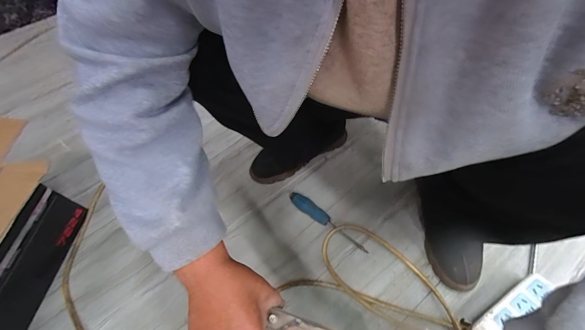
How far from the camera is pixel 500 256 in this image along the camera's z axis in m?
0.518

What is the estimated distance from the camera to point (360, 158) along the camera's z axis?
2.132 ft

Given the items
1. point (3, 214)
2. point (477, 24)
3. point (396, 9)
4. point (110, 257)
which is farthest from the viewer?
point (110, 257)

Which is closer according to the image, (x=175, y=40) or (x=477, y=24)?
(x=477, y=24)

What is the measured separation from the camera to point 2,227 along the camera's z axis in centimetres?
42.2

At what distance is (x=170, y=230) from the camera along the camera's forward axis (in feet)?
0.790

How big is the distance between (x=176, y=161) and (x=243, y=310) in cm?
15.6

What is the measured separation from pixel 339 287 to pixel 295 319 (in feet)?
0.697

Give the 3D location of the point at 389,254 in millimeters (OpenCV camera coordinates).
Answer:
(188, 174, 531)

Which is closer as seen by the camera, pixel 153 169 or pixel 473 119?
pixel 473 119

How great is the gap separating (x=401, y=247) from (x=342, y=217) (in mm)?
127

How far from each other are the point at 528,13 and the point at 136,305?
65.2cm

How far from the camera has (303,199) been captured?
0.568 metres

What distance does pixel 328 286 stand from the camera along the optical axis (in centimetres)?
50.1

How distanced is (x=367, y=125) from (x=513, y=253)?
1.299 feet

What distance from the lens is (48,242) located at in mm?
537

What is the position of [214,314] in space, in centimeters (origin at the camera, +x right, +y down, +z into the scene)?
(-7.4, 14.2, 26.0)

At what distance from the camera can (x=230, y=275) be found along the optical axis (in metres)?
0.270

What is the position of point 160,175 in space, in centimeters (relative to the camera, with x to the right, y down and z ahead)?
(-12.0, 0.9, 24.9)

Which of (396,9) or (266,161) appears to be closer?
(396,9)

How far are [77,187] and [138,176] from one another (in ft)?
1.905

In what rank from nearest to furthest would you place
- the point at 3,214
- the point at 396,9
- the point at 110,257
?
the point at 396,9, the point at 3,214, the point at 110,257

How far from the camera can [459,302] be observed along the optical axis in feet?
1.572
